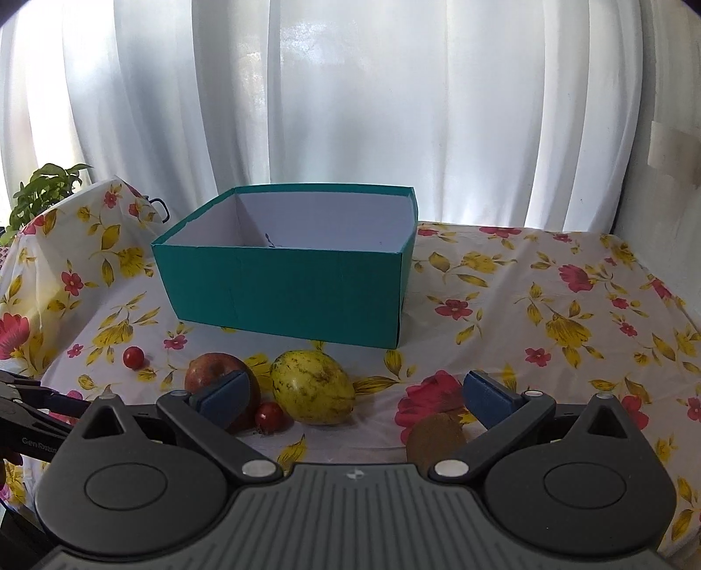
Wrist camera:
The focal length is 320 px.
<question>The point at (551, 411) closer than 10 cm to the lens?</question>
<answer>Yes</answer>
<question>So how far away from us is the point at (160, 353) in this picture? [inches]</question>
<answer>13.0 in</answer>
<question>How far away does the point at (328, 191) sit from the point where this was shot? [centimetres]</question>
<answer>46.8 cm</answer>
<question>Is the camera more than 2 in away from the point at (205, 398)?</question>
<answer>Yes</answer>
